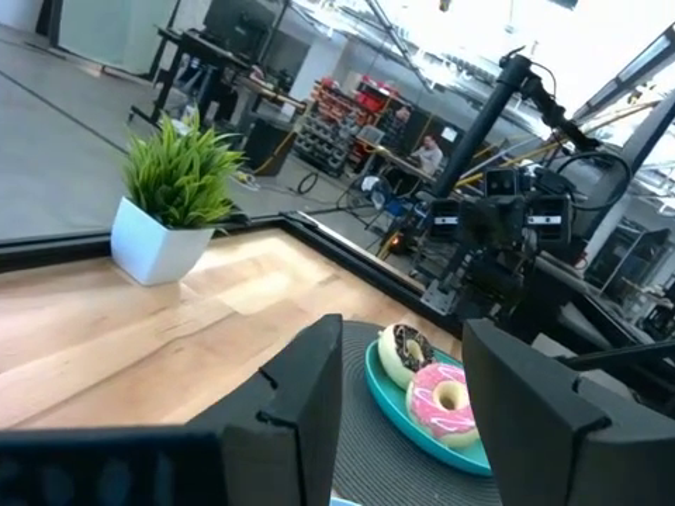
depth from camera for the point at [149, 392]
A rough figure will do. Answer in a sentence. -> It's roughly 0.36 m from the lens.
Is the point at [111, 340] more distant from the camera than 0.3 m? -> Yes.
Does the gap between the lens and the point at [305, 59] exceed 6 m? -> No.
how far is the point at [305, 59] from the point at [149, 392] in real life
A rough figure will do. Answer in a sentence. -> They're about 5.23 m apart.
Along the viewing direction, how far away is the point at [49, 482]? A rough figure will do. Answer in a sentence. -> It's roughly 0.04 m from the lens.
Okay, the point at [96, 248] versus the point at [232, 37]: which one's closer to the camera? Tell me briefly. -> The point at [96, 248], by the look of it.
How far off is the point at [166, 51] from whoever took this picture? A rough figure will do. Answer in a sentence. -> It's 4.83 m away.
